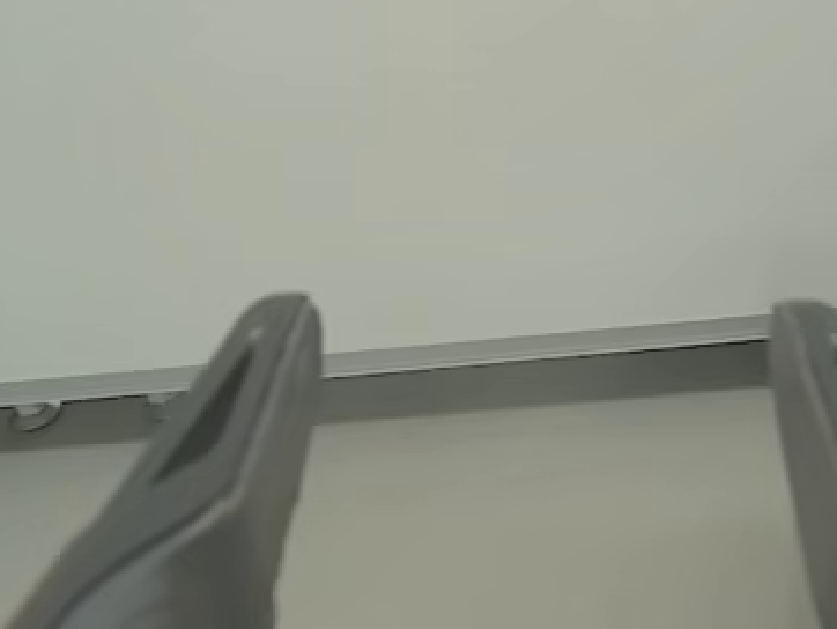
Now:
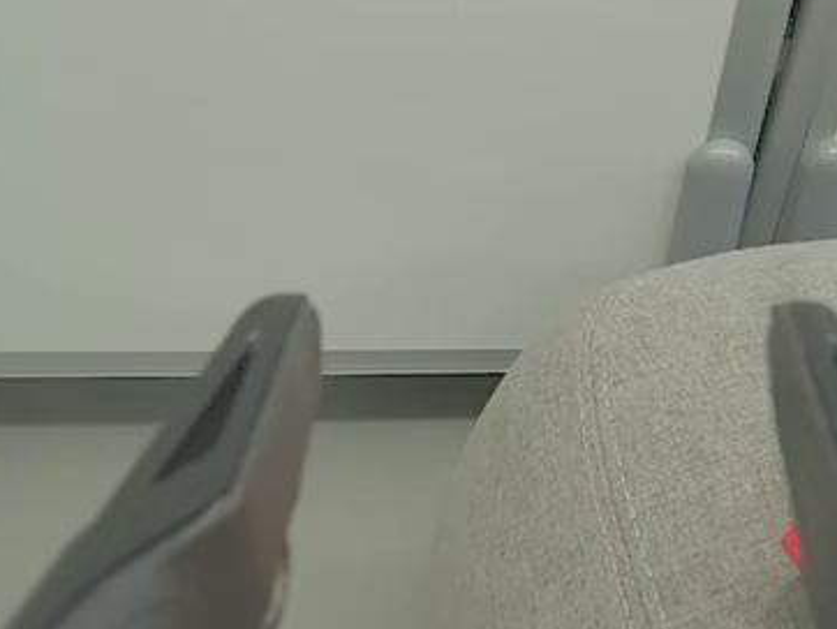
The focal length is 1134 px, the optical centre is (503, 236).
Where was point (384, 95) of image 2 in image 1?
[680, 68]
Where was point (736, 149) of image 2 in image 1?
out of view
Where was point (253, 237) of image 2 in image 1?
[563, 220]
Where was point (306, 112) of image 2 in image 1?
[606, 93]
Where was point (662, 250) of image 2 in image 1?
out of view
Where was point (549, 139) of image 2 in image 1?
out of view
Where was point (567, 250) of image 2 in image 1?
out of view
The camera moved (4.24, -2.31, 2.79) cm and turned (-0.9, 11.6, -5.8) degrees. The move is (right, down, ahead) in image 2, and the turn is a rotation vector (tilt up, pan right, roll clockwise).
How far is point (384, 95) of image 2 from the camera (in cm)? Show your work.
In image 1: (680, 68)
Lens distortion: small
With the camera's turn undone = (680, 68) rotated by (0.9, -11.6, 5.8) degrees = (466, 59)
Disparity in x = 466 - 384 = 82 px
Pixels from centre = 466 - 503 = -37 px
Depth = (focal length · move right - pixels from centre · move ahead) / disparity = (1134 · 4.24 - (-37) · 2.79) / 82 = (4808.16 - (-103.23)) / 82 = 4911.39 / 82 = 59.9 cm
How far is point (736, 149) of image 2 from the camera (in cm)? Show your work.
In image 1: out of view, so can't triangulate
Depth by eye ≈ 63.3 cm
